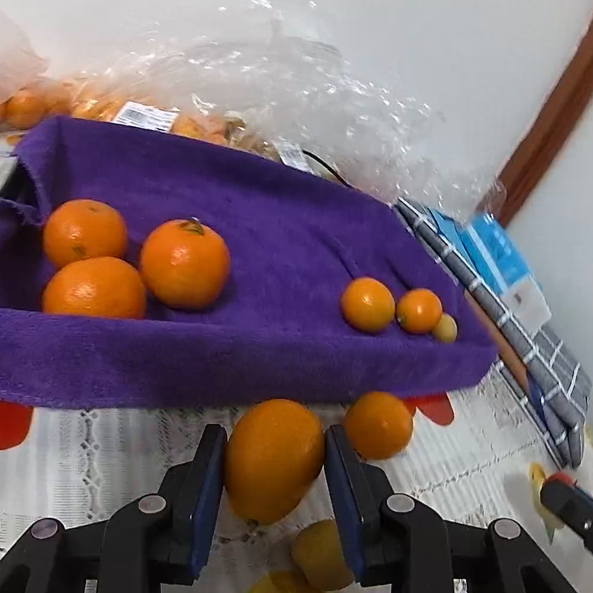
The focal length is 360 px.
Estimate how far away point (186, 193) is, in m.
0.255
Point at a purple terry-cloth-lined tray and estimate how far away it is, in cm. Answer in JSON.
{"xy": [298, 235], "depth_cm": 28.3}
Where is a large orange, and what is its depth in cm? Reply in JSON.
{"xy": [275, 445], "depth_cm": 10.6}
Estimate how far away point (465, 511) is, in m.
0.170
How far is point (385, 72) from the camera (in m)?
0.388
